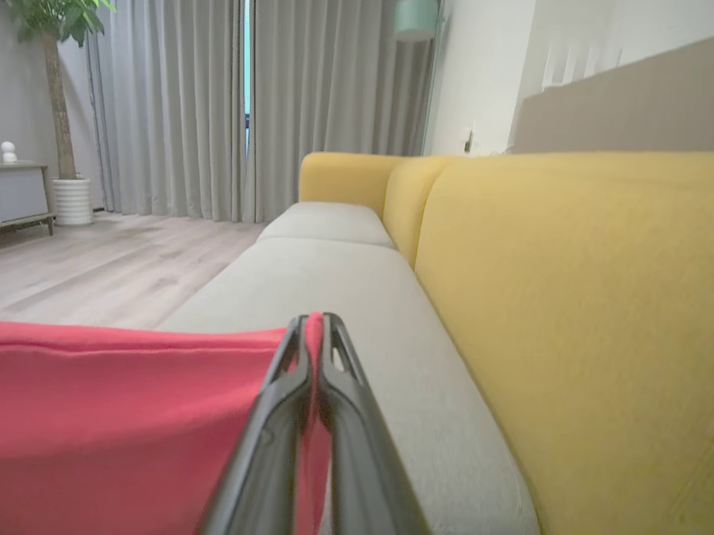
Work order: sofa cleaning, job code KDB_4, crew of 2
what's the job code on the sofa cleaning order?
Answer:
KDB_4
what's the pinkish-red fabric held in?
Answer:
It's held between the jaws of the gripper.
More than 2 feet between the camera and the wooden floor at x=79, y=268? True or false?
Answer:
true
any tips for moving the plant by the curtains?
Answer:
Lift it by the pot rather than the trunk, and keep it upright.
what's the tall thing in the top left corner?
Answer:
a potted plant
